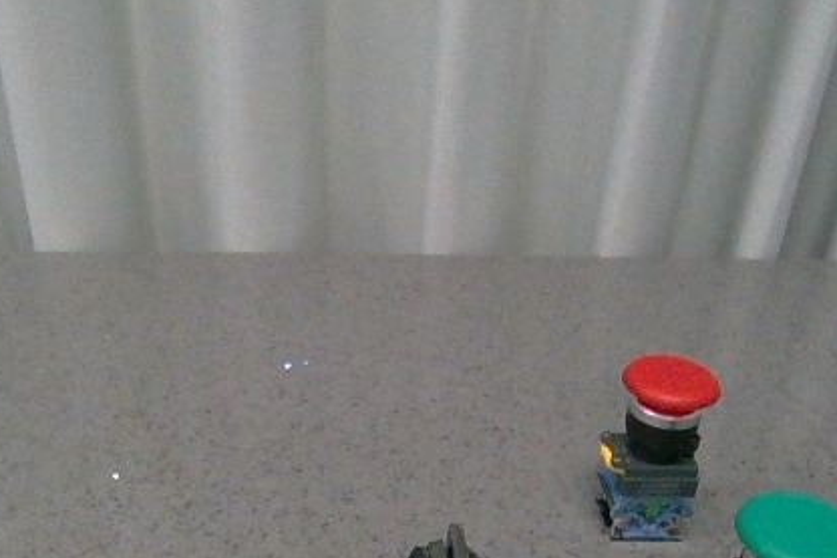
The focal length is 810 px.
With y measured upward from the image's bottom edge, is the y of the green button at pixel <801, 536> less than the y of the red-capped button at pixel <671, 385>?
Yes
To set a sponge in the same half of the image as the red-capped button at pixel <671, 385>, should the robot put it in the right or left half?
Right
